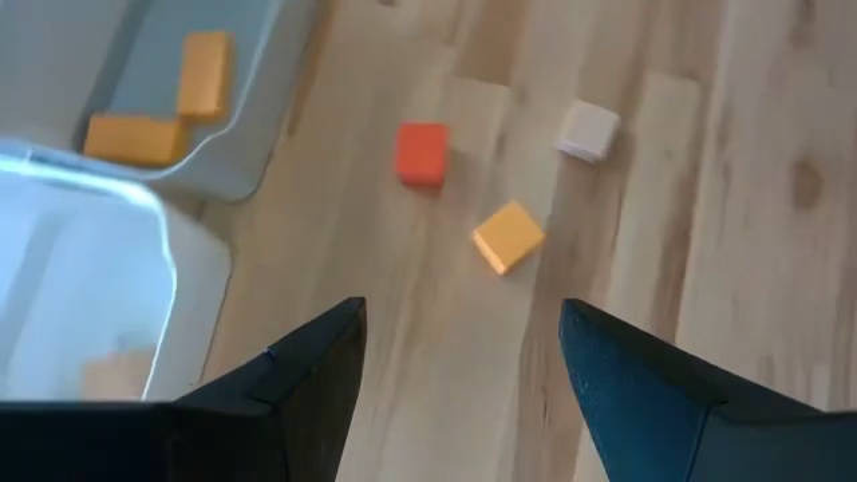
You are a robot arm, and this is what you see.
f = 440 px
Prompt: I need the approach-axis distance from the fingertips to the pale cube at (x=588, y=130).
A: 19 centimeters B: 40 centimeters
Response: A: 19 centimeters

Prompt: Hey, is the hand aimed at the red cube at (x=422, y=151) to within about 4.9 centimeters?
A: Yes B: No
Response: A: Yes

Prompt: tcp to the orange cube at (x=508, y=236) along the approach axis, how far
A: 14 centimeters B: 26 centimeters
Response: A: 14 centimeters

Prompt: Tell me how to nudge the arm so it's aiming right at the pale cube at (x=588, y=130).
A: 9 centimeters to the left, then 3 centimeters up B: 9 centimeters to the right, then 3 centimeters up C: 9 centimeters to the left, then 3 centimeters down D: 9 centimeters to the right, then 3 centimeters down
Response: B: 9 centimeters to the right, then 3 centimeters up

